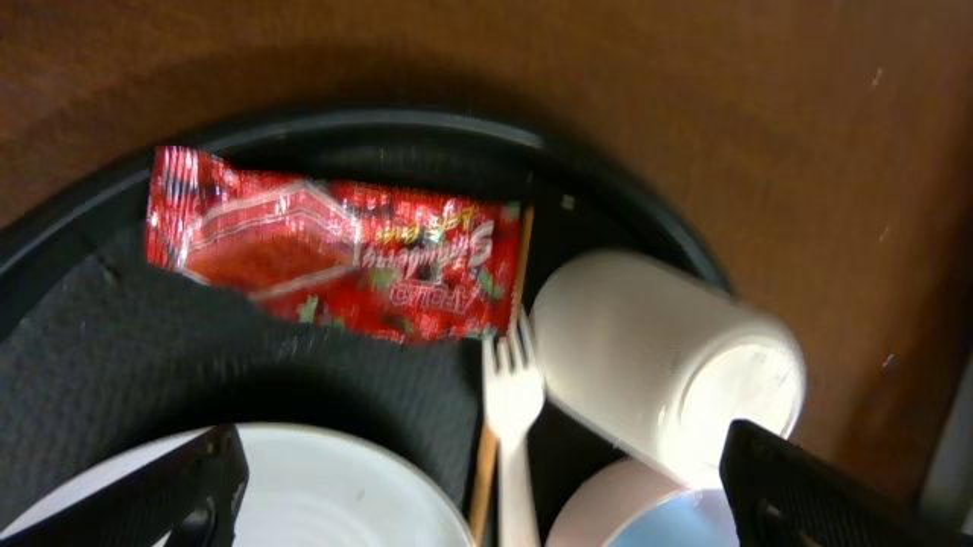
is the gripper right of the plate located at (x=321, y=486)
Yes

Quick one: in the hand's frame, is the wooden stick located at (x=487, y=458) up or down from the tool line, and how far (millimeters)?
Move 96 mm down.

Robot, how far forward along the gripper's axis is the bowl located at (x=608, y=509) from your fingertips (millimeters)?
70 mm forward.

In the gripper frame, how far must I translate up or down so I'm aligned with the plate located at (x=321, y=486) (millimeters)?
Move 90 mm down.

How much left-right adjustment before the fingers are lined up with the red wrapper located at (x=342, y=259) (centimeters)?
It's 5.2 cm left.

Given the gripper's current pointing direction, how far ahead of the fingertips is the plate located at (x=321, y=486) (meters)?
Looks like 0.068 m.

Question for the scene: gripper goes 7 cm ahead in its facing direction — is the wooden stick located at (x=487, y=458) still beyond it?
Yes

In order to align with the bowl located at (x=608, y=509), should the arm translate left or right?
Right, judging by the image.

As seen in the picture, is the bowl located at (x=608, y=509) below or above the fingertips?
In the picture, the bowl located at (x=608, y=509) is below the fingertips.

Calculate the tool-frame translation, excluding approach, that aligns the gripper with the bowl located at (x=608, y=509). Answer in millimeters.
Move 51 mm right and 106 mm down.

